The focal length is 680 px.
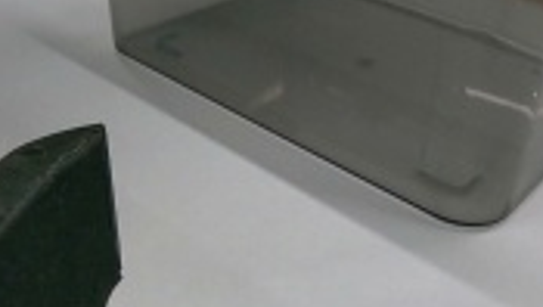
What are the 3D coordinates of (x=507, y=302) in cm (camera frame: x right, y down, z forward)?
(7.6, 4.8, 21.3)

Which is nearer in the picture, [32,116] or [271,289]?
[271,289]

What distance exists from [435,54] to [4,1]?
28.6 centimetres

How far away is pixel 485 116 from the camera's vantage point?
0.719ft

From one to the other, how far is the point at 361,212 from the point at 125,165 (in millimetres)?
94

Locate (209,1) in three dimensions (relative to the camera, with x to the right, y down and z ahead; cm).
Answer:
(-2.5, -6.4, 28.2)

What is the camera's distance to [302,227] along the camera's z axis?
243 mm

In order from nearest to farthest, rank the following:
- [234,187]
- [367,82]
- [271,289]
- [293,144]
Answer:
[271,289] → [367,82] → [234,187] → [293,144]

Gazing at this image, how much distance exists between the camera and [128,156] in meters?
0.278

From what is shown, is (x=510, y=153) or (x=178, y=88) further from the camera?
(x=178, y=88)

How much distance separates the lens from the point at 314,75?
10.16 inches

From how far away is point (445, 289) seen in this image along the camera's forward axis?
21.9 cm

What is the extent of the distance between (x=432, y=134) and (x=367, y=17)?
4.7 centimetres

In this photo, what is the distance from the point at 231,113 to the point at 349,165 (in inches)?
2.61

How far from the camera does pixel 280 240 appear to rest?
238 millimetres

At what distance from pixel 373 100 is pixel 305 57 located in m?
0.033

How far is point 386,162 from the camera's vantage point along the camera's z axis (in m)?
0.251

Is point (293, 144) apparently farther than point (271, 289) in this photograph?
Yes

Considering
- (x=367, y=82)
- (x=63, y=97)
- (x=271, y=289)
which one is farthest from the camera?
(x=63, y=97)

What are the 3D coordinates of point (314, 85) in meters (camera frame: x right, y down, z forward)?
(0.017, -0.027, 0.260)

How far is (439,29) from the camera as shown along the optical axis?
212 millimetres

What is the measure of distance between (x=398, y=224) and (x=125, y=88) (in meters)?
0.150

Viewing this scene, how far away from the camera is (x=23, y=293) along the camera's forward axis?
0.073 metres
